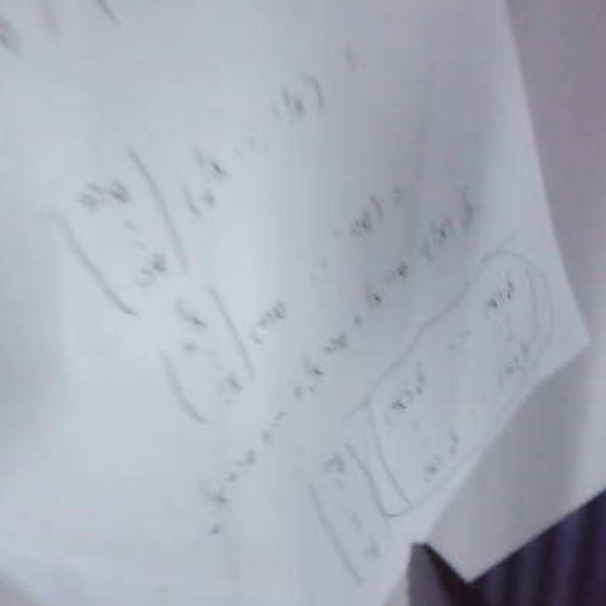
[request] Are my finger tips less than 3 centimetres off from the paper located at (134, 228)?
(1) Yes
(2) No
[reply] (2)
